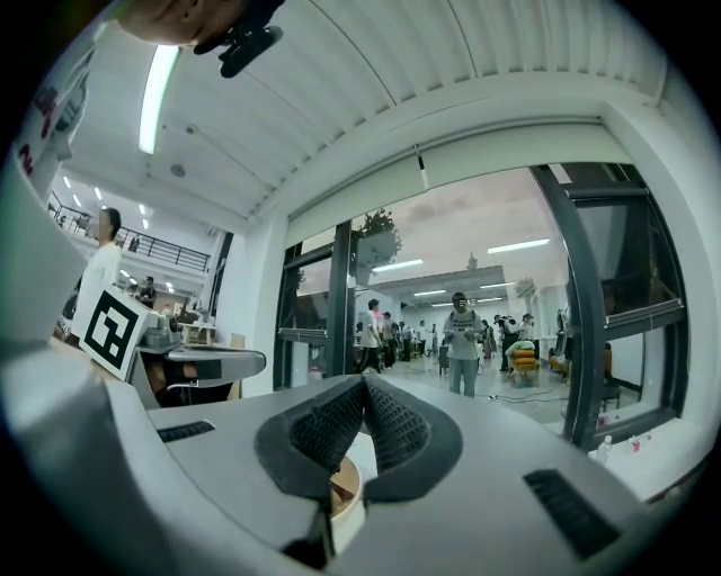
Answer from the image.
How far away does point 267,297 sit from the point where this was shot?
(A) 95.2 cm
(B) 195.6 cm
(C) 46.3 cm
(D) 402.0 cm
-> B
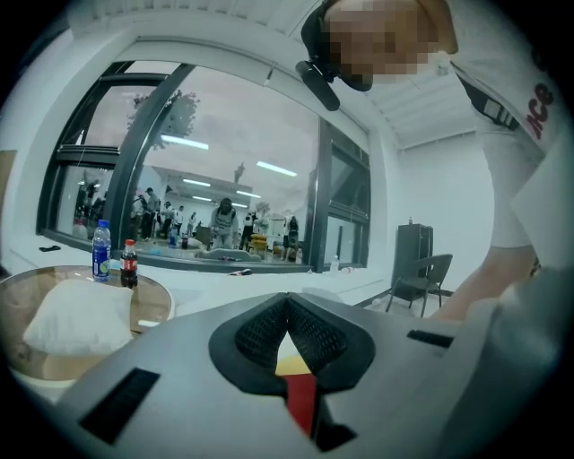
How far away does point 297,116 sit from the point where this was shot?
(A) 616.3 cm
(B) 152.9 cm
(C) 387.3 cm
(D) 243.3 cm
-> B
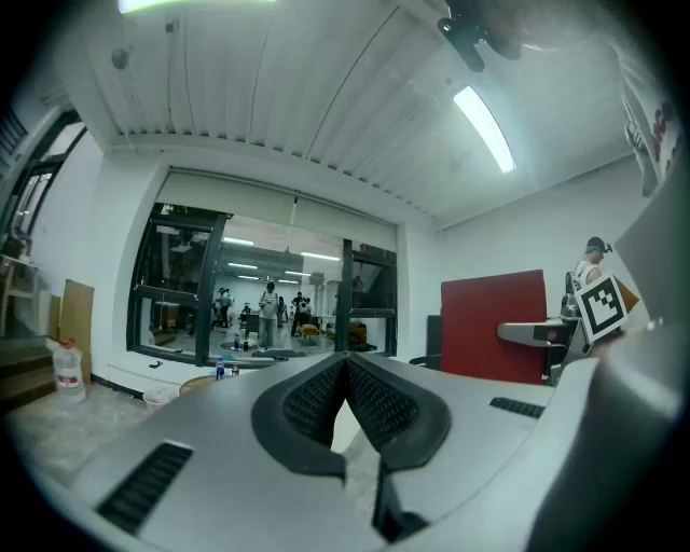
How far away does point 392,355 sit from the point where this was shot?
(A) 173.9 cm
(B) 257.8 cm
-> B
